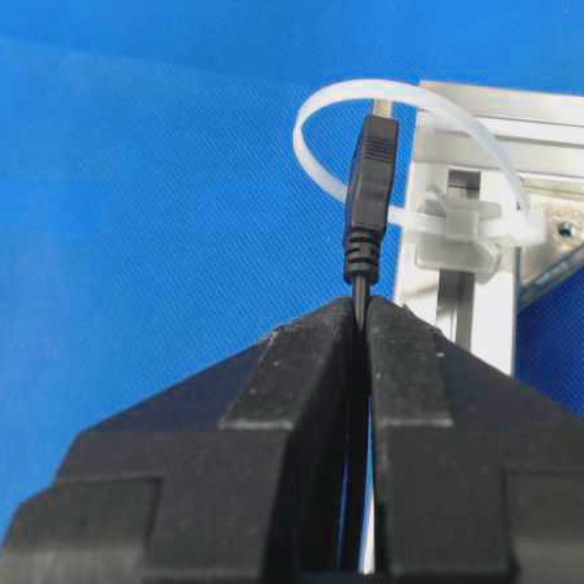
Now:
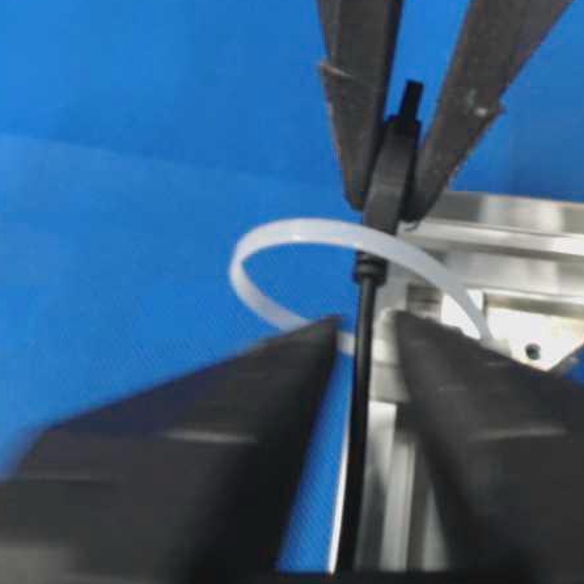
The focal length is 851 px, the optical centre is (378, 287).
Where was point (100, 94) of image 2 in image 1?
[159, 16]
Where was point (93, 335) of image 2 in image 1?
[161, 228]
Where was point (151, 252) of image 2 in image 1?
[211, 155]
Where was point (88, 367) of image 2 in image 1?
[157, 255]
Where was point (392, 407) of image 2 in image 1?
[436, 274]
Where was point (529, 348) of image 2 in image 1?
[562, 229]
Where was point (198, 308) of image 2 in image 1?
[255, 204]
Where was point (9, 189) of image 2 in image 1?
[79, 101]
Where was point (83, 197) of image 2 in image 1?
[147, 107]
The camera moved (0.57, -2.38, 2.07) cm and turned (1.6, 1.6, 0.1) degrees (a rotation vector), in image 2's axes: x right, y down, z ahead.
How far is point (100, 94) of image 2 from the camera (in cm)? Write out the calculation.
Same point in image 1: (159, 16)
Lens distortion: small
Corrected for the turn = (159, 16) rotated by (-1.6, -1.6, -0.1) degrees = (135, 40)
Parallax in y = 40 - 94 = -54 px
Pixels from centre = 40 - 287 = -247 px
Depth = (focal length × move down - pixels from centre × move ahead) / parallax = (851 × (-2.38) - (-247) × 2.07) / (-54) = (-2025.38 - (-511.29)) / (-54) = -1514.09 / (-54) = 28.0 cm
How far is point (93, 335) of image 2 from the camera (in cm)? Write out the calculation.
Same point in image 1: (161, 228)
Lens distortion: small
Corrected for the turn = (161, 228) rotated by (-1.6, -1.6, -0.1) degrees = (136, 252)
Parallax in y = 252 - 335 = -83 px
Pixels from centre = 252 - 287 = -35 px
Depth = (focal length × move down - pixels from centre × move ahead) / parallax = (851 × (-2.38) - (-35) × 2.07) / (-83) = (-2025.38 - (-72.45)) / (-83) = -1952.93 / (-83) = 23.5 cm
